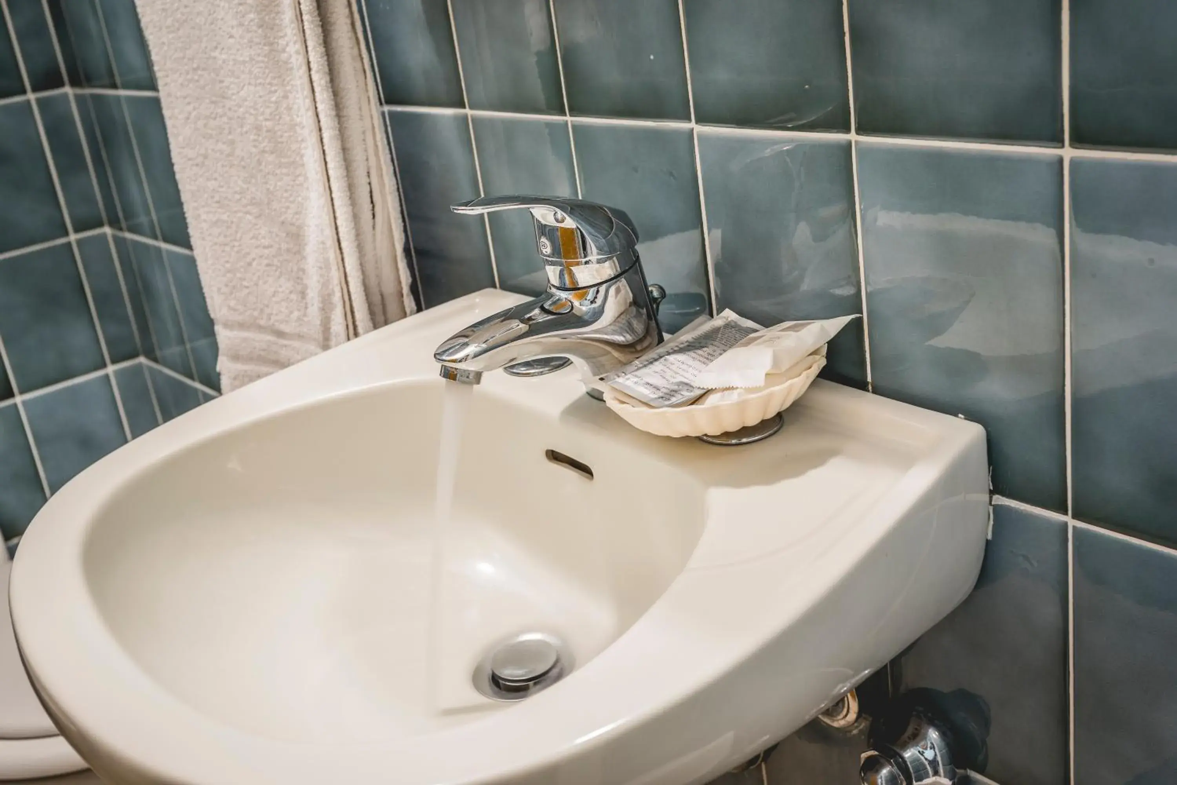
| the chrome drain fitting at x=523, y=666 length estimate | 2.3 in |
| depth to the scalloped soap dish at x=720, y=405 | 35.5 in |
| the chrome drain fitting at x=523, y=666 distance to camera | 39.0 in |
